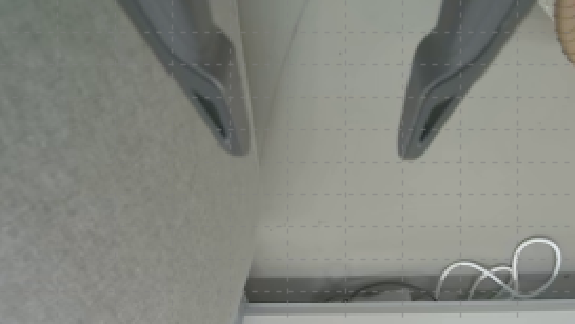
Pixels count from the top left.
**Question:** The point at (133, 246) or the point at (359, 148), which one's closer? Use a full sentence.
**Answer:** Depth-wise, of the point at (359, 148) and the point at (133, 246), the nearer is the point at (133, 246).

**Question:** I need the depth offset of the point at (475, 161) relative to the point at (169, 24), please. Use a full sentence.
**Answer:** The front-to-back separation from the point at (169, 24) back to the point at (475, 161) is 40.6 cm.

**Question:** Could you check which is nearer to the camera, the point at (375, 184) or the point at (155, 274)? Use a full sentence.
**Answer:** Of the point at (375, 184) and the point at (155, 274), nearest the camera position is the point at (155, 274).

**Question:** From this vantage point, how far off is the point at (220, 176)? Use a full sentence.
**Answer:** Judging by eye, the point at (220, 176) is 23.2 cm from the camera.

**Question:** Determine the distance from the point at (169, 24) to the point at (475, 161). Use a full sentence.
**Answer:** Taking depth into account, the point at (169, 24) and the point at (475, 161) are 48.5 cm apart.

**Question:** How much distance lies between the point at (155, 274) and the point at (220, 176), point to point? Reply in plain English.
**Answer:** Straight-line distance, the point at (155, 274) to the point at (220, 176): 7.5 cm.

